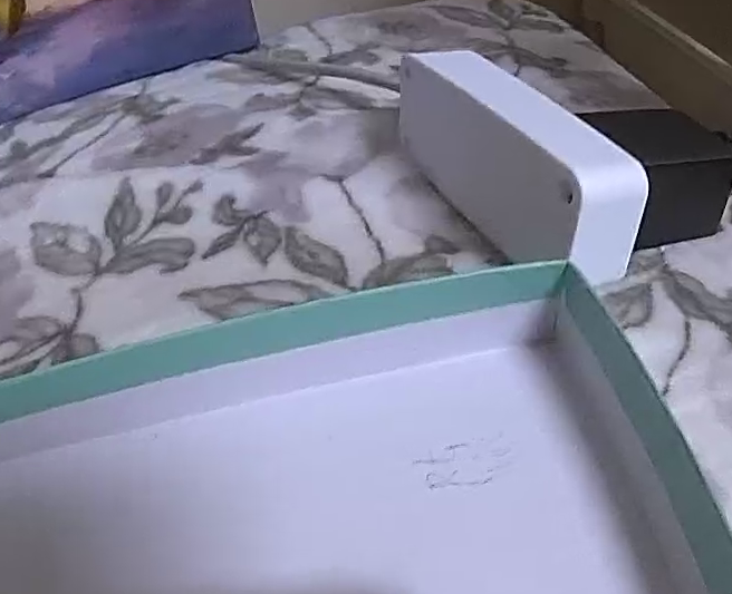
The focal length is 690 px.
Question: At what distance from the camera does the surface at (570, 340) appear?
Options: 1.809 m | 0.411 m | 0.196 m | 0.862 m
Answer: 0.196 m

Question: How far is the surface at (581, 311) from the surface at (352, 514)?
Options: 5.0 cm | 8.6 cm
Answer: 8.6 cm

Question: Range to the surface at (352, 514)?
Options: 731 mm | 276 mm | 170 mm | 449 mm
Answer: 170 mm

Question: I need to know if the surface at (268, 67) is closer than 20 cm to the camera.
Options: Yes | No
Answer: No

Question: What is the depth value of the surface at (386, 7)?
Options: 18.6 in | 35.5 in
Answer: 18.6 in

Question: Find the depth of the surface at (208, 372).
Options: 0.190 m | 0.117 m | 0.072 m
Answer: 0.190 m

